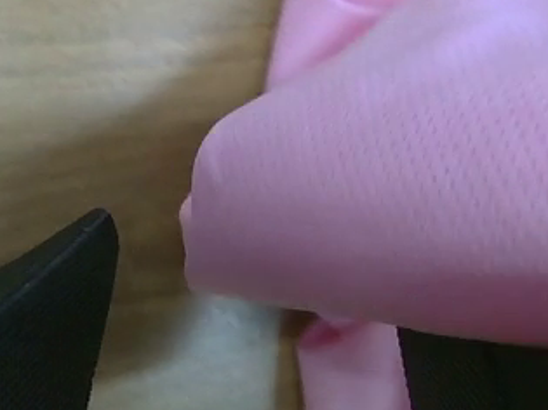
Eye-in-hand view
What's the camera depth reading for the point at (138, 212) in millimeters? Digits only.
172
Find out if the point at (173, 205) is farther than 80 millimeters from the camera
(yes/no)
yes
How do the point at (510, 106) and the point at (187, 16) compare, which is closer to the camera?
point at (510, 106)
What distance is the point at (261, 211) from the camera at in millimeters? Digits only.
93
